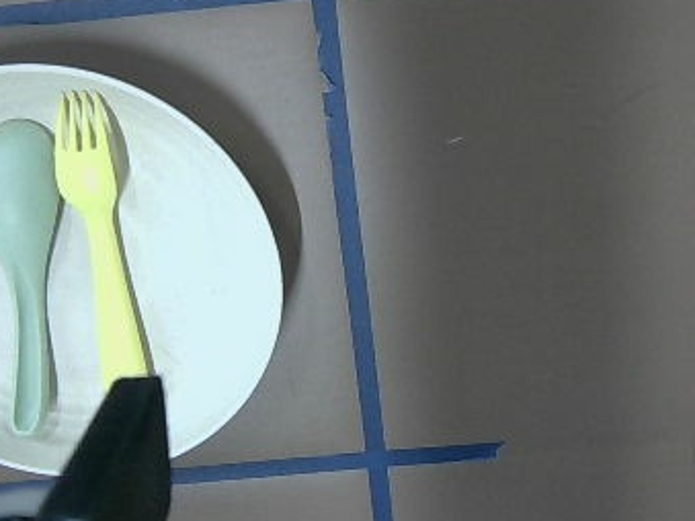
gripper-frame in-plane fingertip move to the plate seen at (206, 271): Left by 9.9 cm and down by 6.7 cm
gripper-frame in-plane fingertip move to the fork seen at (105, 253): Left by 14.1 cm and down by 5.5 cm
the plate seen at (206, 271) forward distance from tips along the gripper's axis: 27.0 cm
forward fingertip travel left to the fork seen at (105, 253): 25.8 cm
